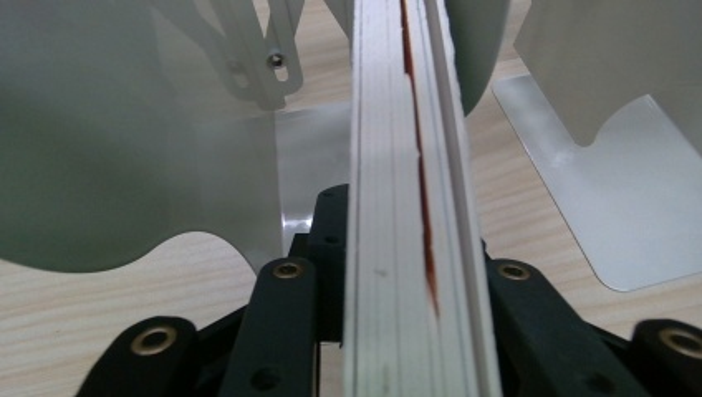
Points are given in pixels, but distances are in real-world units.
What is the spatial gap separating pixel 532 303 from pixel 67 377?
19.9 cm

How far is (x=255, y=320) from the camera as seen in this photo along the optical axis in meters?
0.061

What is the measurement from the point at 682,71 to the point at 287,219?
0.558ft

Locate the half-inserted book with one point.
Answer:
(409, 215)

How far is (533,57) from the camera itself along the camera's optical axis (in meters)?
0.194

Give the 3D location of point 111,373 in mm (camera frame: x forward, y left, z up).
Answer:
(53, 36, -26)

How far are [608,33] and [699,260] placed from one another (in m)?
0.115

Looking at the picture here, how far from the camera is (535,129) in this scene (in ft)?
0.678

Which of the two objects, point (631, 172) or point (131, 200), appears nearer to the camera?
point (131, 200)

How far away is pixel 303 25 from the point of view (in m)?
0.259

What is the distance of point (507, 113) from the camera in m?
0.213

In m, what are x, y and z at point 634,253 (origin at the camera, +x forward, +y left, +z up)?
(0.171, -0.136, -0.027)

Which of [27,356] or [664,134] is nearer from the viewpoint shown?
[27,356]

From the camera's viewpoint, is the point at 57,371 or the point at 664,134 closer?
the point at 57,371

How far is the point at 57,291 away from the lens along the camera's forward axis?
0.594 ft

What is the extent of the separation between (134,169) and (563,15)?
0.189 meters

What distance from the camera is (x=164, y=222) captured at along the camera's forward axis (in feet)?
0.264

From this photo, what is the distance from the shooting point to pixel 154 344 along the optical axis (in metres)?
0.060
